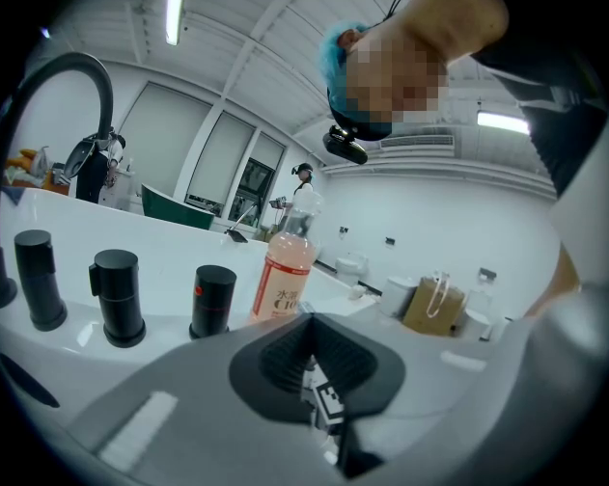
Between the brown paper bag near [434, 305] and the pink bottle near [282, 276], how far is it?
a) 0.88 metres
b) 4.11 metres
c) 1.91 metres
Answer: c) 1.91 metres
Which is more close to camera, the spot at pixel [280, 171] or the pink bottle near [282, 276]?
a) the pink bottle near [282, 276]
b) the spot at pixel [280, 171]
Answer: a) the pink bottle near [282, 276]
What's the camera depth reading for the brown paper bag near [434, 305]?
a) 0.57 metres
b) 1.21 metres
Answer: b) 1.21 metres
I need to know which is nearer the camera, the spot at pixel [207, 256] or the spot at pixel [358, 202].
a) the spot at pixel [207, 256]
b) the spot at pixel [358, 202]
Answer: a) the spot at pixel [207, 256]
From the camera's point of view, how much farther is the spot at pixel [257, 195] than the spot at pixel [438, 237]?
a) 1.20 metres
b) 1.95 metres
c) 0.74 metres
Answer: a) 1.20 metres
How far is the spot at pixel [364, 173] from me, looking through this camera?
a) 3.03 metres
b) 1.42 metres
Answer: a) 3.03 metres
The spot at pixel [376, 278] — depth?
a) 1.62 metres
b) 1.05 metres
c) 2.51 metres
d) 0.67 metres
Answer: c) 2.51 metres
